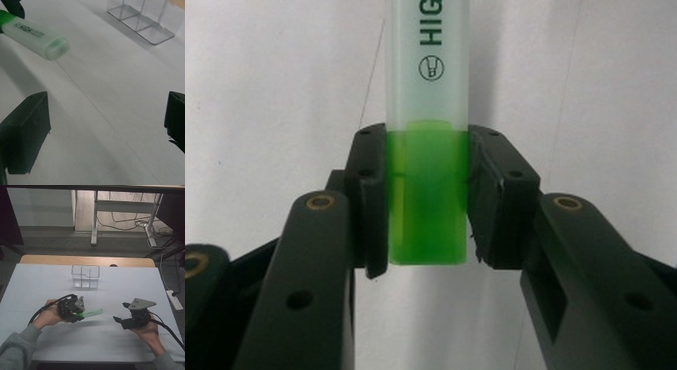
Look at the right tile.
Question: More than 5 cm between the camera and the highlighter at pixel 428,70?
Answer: yes

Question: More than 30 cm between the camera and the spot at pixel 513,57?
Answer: no

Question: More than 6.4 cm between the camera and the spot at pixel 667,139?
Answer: yes

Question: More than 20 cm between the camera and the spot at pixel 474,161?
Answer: no

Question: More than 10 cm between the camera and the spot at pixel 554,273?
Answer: no

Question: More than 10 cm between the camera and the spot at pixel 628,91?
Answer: yes

